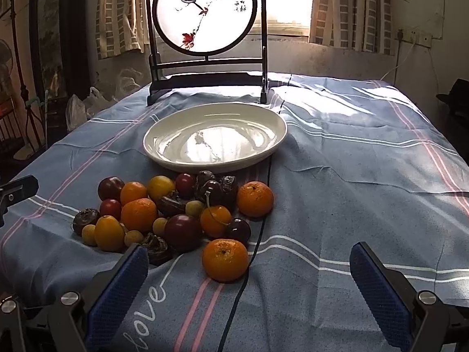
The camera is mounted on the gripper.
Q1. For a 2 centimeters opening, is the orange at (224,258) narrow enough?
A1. no

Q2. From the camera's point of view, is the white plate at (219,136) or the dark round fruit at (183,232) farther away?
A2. the white plate

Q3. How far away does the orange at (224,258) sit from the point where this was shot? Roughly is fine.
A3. 21 centimeters

